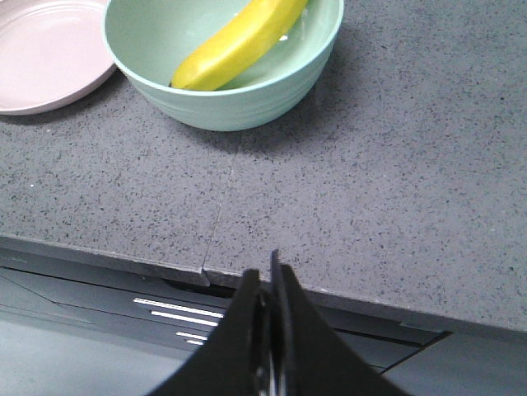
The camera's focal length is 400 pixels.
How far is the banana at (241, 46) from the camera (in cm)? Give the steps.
Physical span ~ 4.1 cm
Opposite edges: (224, 26), (255, 61)
Span in pixels = sqrt((255 - 224)**2 + (61 - 26)**2) = 47 px
Distance = focal length * physical span / span in pixels = 400 * 4.1 / 47 = 34.9 cm
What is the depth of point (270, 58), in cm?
41.3
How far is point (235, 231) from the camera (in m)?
0.333
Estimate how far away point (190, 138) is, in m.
0.383
